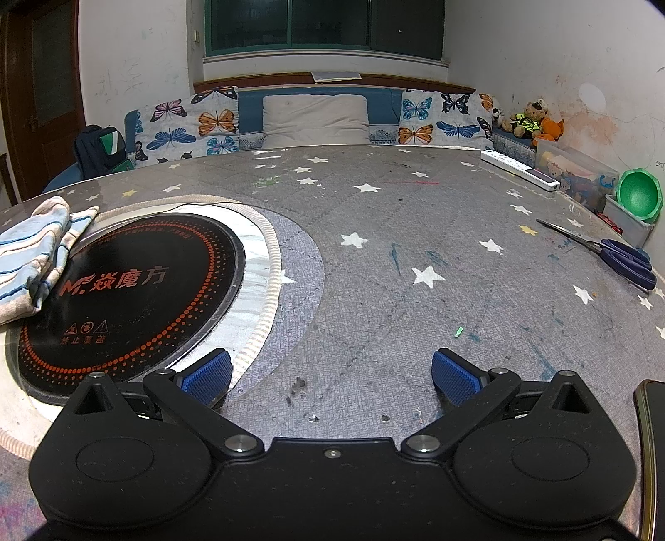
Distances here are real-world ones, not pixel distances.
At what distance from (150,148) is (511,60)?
7.522ft

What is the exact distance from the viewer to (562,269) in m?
0.225

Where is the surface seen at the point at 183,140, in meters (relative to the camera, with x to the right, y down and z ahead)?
(-0.781, -0.711, 1.383)

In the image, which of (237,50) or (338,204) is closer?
(338,204)

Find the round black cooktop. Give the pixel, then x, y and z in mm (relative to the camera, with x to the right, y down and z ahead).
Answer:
[125,291], at (-157, 11, 198)

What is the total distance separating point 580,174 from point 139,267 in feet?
5.473

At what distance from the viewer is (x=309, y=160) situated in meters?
0.427

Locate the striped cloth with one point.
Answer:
[38,258]

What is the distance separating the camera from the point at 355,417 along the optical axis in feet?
0.423

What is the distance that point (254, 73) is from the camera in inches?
76.77

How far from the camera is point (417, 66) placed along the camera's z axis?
2158 millimetres

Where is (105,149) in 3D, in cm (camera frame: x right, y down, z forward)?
(-101.0, -56.4, 101.9)

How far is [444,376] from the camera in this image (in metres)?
0.117

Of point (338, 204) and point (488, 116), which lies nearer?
point (338, 204)

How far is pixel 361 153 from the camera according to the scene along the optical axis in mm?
464

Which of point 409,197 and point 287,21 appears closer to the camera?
point 409,197

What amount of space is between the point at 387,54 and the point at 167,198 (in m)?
2.566

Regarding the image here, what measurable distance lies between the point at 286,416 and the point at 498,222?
0.278 m

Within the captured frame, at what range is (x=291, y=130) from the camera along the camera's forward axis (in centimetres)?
151.1
